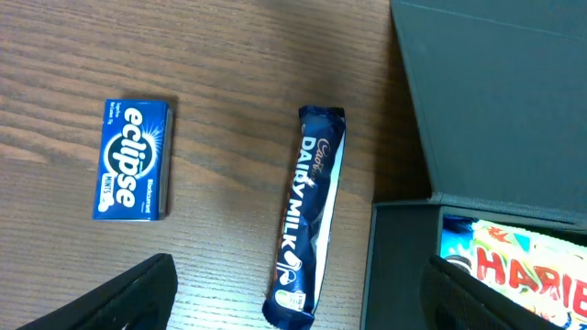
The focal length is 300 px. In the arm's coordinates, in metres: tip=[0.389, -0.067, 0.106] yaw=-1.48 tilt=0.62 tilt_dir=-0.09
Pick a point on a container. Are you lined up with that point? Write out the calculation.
Container: at (398, 266)
Going straight down, the gripper lands at: (272, 238)
Error right in the image: about 0.072 m
Error up in the image: about -0.013 m
Image right, in the arm's axes = (cos(yaw), sin(yaw)) = (cos(-1.48), sin(-1.48)) = (0.091, -0.996)
Image up, in the arm's axes = (-sin(yaw), cos(yaw)) = (0.996, 0.091)
Move = error right * image right + error up * image up = 0.072 * (0.091, -0.996) + (-0.013) * (0.996, 0.091) = (-0.006, -0.073) m
Goal = tip + move = (0.389, -0.067) + (-0.006, -0.073) = (0.383, -0.140) m
Length of the move = sqrt((-0.006)^2 + (-0.073)^2) = 0.073 m
Lined up (within 0.02 m)? 0.073 >= 0.02, so no
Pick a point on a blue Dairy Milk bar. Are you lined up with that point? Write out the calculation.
Blue Dairy Milk bar: at (310, 215)
Going straight down, the gripper lands at: (272, 238)
Error right in the image: about 0.023 m
Error up in the image: about 0.017 m
Image right, in the arm's axes = (cos(yaw), sin(yaw)) = (cos(-1.48), sin(-1.48)) = (0.091, -0.996)
Image up, in the arm's axes = (-sin(yaw), cos(yaw)) = (0.996, 0.091)
Move = error right * image right + error up * image up = 0.023 * (0.091, -0.996) + 0.017 * (0.996, 0.091) = (0.019, -0.021) m
Goal = tip + move = (0.389, -0.067) + (0.019, -0.021) = (0.408, -0.088) m
Length of the move = sqrt(0.019^2 + (-0.021)^2) = 0.028 m
Lined up (within 0.02 m)? 0.028 >= 0.02, so no
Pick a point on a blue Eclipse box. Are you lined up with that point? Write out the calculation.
Blue Eclipse box: at (135, 159)
Going straight down, the gripper lands at: (272, 238)
Error right in the image: about -0.087 m
Error up in the image: about 0.050 m
Image right, in the arm's axes = (cos(yaw), sin(yaw)) = (cos(-1.48), sin(-1.48)) = (0.091, -0.996)
Image up, in the arm's axes = (-sin(yaw), cos(yaw)) = (0.996, 0.091)
Move = error right * image right + error up * image up = -0.087 * (0.091, -0.996) + 0.050 * (0.996, 0.091) = (0.042, 0.091) m
Goal = tip + move = (0.389, -0.067) + (0.042, 0.091) = (0.431, 0.024) m
Length of the move = sqrt(0.042^2 + 0.091^2) = 0.100 m
Lined up (within 0.02 m)? 0.100 >= 0.02, so no
